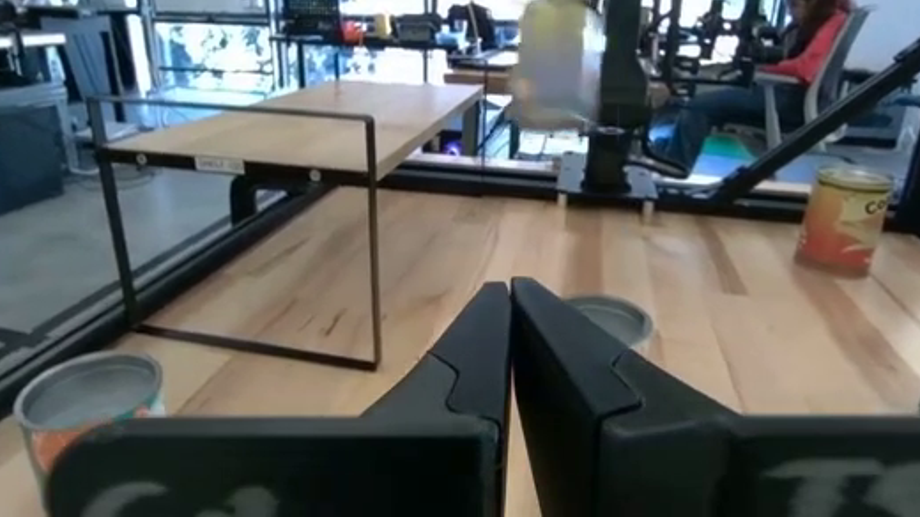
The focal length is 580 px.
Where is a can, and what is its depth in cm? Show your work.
Pixel: (843, 222)
Endpoints: (830, 272), (856, 167)
Apparent span = sqrt((856 - 830)**2 + (272 - 167)**2) = 108 px
Physical span ~ 10.9 cm
Distance from the camera = focal length * physical span / apparent span = 580 * 10.9 / 108 = 58.5 cm
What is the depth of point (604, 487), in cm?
5.9
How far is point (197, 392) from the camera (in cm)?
38.3
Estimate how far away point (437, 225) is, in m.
0.68
